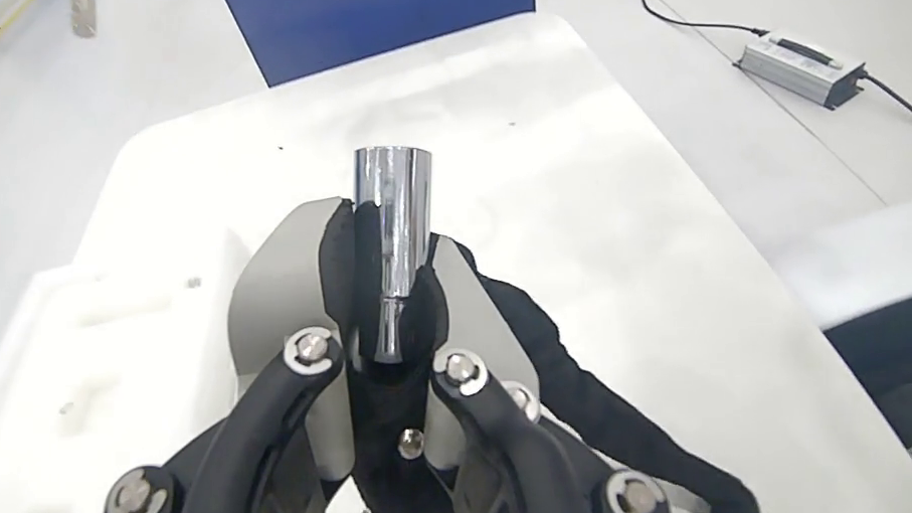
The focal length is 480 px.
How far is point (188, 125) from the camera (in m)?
0.63
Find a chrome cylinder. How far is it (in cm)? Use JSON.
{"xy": [394, 179], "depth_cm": 11.7}
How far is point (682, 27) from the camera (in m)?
1.50
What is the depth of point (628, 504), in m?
0.07
